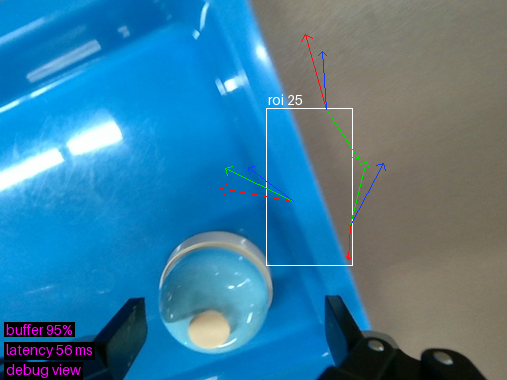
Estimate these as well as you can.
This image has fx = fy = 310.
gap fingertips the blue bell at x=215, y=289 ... 1.0 in
